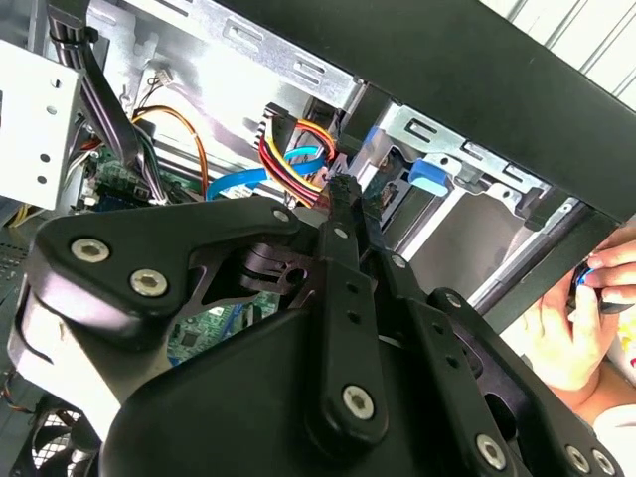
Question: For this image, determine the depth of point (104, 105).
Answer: Roughly 16.9 cm

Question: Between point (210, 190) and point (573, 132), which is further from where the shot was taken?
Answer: Point (210, 190)

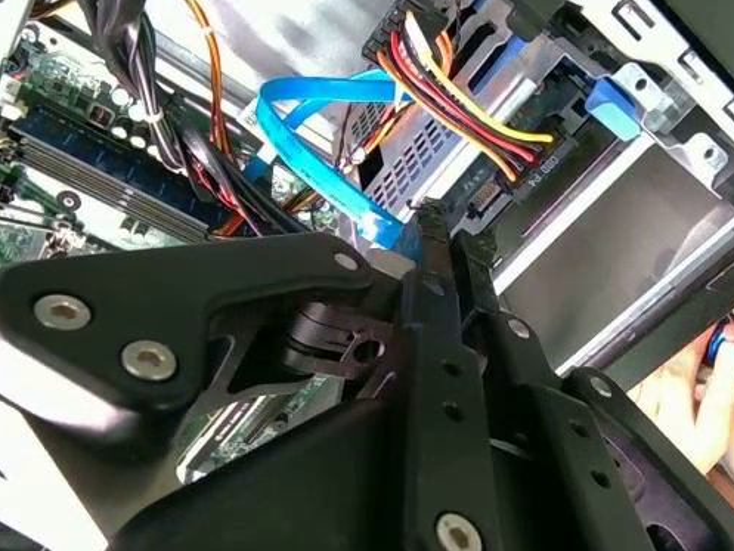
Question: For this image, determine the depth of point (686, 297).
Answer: Roughly 19.1 cm

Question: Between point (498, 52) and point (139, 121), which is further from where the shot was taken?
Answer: Point (139, 121)

